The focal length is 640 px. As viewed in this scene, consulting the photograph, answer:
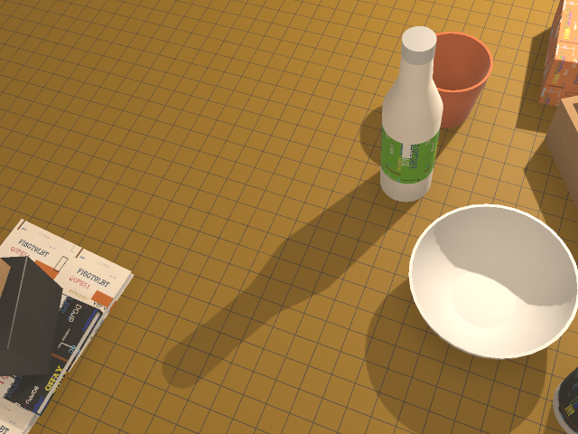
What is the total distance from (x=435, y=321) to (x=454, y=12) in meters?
0.460

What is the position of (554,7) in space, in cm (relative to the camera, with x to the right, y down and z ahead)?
(36.1, -28.5, 86.0)

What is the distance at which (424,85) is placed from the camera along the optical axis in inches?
23.02

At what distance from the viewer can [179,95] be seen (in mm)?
854

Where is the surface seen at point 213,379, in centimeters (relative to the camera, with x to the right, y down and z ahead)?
(-7.8, 16.8, 66.3)

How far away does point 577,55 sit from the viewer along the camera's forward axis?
2.354ft

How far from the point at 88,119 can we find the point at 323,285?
0.394 metres

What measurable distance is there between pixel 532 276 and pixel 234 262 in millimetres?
324

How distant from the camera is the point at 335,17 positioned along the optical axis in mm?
893

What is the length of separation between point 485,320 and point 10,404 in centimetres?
49.8

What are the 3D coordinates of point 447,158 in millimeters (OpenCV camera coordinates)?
(191, -70, 762)

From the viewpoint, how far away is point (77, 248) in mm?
745

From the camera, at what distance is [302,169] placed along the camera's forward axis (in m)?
0.777

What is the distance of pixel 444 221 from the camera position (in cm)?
66.2

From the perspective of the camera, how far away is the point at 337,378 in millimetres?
649

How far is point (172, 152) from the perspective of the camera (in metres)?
0.810
